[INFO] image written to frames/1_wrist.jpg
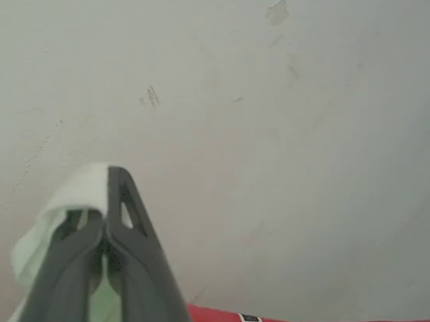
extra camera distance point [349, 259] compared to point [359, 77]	98 millimeters
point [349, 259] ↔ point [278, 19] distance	261 millimeters
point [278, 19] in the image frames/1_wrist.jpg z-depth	269 millimeters
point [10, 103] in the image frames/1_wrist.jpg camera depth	200 millimeters
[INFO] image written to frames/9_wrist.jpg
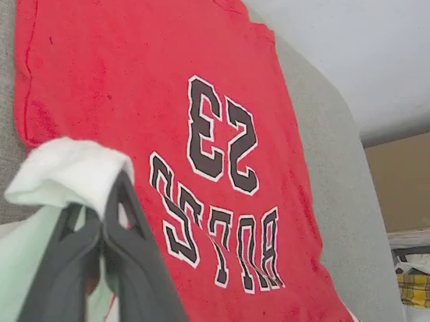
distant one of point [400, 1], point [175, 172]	Point [400, 1]
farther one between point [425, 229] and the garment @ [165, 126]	Point [425, 229]
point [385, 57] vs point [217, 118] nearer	Point [217, 118]
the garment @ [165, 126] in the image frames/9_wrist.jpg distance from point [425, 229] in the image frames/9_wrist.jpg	995 millimeters
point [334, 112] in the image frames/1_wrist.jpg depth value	331 millimeters
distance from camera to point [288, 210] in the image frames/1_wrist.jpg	352 millimeters
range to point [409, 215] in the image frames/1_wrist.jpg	441 millimeters
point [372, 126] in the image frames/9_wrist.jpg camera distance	1216 millimeters
